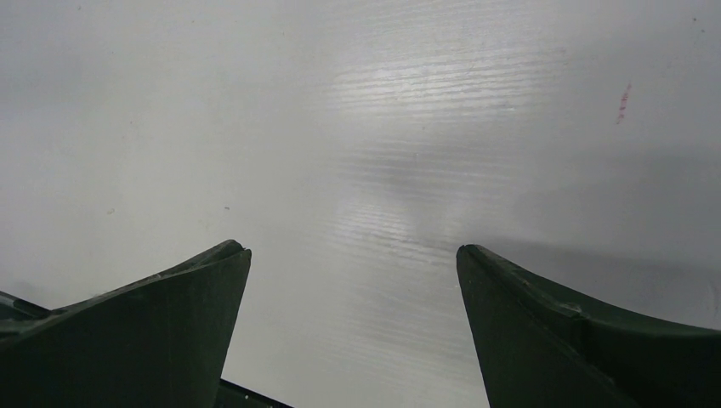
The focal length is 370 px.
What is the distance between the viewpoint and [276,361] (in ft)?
0.878

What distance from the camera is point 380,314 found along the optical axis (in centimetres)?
22.3

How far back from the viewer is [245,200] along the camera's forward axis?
25.6cm

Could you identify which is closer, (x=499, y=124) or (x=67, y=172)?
(x=499, y=124)

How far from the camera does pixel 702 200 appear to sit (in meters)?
0.148

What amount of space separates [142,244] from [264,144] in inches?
6.49

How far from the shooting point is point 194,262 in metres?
0.115

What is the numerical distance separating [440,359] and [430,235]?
2.87 inches

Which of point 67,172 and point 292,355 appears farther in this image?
point 67,172

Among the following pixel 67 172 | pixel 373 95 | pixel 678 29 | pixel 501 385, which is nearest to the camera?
pixel 501 385

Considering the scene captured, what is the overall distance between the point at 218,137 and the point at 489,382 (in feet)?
0.739

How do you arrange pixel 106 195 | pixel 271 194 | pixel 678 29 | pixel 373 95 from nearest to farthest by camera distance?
pixel 678 29 < pixel 373 95 < pixel 271 194 < pixel 106 195

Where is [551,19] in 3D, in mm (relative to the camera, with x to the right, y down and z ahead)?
(86, -81, 161)

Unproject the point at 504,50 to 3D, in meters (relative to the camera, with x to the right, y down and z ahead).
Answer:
(0.069, -0.071, 0.171)

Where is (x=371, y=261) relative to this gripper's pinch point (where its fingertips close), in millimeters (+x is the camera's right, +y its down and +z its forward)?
(11, 17, 70)

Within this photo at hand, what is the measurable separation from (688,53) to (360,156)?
14.9 cm

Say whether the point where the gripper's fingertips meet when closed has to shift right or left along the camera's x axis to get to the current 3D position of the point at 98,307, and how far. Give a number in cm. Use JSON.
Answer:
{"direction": "left", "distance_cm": 5.3}

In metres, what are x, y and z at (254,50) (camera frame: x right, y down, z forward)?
(-0.066, -0.097, 0.233)

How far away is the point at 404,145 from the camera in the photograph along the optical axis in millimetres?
199

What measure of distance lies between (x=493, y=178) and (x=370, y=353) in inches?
5.19

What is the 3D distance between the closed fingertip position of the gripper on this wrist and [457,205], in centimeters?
7.1

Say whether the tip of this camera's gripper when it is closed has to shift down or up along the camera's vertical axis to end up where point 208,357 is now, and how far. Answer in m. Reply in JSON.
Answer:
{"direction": "down", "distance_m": 0.029}

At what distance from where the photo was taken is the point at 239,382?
0.951 ft

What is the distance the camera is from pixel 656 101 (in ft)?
0.489

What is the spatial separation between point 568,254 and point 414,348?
0.101 metres

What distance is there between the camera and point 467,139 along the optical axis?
0.185 meters
